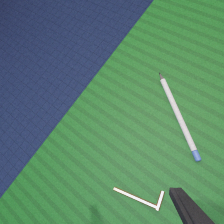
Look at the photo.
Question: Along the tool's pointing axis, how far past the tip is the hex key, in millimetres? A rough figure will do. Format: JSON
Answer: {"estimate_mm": 108}

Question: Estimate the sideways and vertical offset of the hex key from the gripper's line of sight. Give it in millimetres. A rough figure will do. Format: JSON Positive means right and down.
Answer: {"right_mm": 63, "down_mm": 95}

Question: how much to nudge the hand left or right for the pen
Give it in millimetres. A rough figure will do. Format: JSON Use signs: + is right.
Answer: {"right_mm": 117}

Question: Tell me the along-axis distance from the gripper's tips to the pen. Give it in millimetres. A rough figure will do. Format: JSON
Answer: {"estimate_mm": 151}

